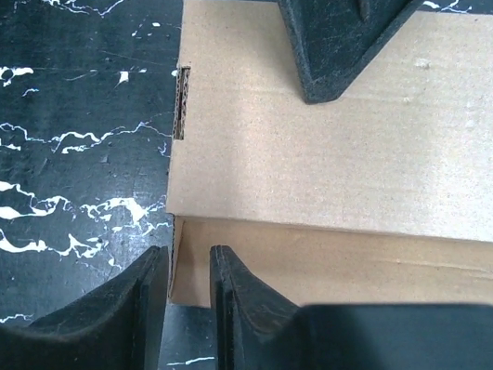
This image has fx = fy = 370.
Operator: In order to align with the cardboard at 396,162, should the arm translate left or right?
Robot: right
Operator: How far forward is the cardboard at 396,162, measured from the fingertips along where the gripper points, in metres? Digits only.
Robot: 0.022
